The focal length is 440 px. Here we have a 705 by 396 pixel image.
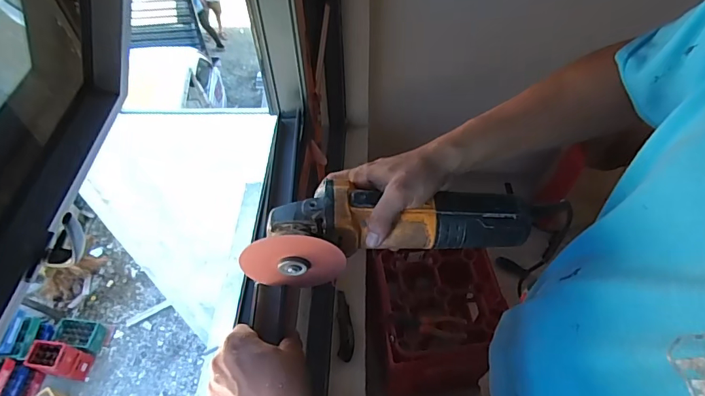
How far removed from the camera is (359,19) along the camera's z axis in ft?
3.972

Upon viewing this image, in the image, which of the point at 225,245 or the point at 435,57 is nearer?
the point at 435,57

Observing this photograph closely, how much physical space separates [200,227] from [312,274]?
2.062 metres

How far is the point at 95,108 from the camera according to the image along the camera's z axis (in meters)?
0.582

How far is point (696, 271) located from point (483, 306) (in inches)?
35.79

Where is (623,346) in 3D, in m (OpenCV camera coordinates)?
(0.157, 0.086, 0.256)

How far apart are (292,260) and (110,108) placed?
36.1 centimetres

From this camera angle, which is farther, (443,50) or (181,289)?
(181,289)

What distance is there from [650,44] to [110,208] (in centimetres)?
222.8

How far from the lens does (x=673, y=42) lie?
0.335m

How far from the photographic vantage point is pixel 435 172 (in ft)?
1.368

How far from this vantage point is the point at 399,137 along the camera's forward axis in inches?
62.82

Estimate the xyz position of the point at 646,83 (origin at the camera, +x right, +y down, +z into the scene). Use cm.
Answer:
(24.5, -9.6, 36.9)

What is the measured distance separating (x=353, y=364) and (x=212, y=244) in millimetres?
1588

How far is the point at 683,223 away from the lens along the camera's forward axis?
24.4 centimetres

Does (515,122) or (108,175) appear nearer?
(515,122)

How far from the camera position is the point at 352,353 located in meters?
1.072

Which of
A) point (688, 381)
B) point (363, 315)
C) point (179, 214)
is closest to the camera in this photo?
point (688, 381)

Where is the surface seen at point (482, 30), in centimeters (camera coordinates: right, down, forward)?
(39.4, -50.6, 133.6)

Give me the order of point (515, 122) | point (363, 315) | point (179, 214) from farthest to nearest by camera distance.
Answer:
point (179, 214)
point (363, 315)
point (515, 122)

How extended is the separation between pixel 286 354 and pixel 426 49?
1.170 m

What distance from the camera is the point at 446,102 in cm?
152.2

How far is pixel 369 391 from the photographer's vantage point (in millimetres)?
1259
